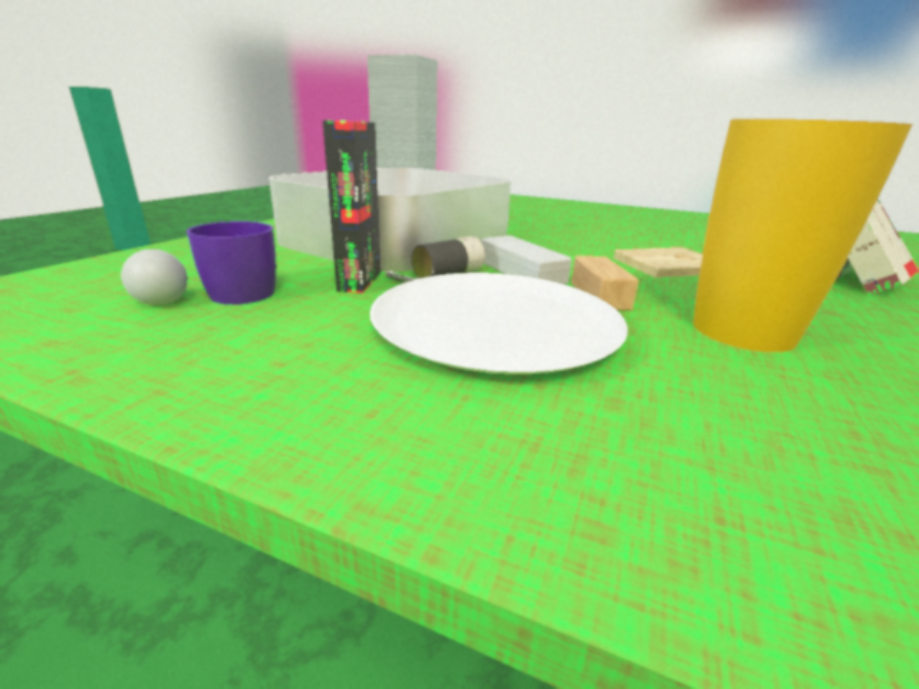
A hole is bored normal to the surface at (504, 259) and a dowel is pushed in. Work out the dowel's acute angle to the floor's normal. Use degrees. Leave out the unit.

90

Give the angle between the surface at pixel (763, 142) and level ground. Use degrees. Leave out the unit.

89

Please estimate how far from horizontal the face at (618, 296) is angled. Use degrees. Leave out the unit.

90

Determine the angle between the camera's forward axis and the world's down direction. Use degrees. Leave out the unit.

64

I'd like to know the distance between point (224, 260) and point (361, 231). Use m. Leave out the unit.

0.099

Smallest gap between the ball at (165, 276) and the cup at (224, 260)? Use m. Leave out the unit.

0.007

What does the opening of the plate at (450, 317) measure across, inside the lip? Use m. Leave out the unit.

0.170

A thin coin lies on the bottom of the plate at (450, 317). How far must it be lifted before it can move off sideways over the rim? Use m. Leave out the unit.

0.009

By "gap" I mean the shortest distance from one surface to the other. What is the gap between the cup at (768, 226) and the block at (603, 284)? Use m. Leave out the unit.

0.041

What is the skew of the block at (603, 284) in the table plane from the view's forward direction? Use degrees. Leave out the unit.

6

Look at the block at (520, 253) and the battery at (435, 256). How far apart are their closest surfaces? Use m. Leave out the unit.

0.019

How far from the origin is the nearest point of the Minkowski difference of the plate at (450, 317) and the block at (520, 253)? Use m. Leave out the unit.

0.007

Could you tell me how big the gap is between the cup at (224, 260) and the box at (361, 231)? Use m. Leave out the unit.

0.043

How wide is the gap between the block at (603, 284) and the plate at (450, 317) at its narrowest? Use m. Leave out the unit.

0.004

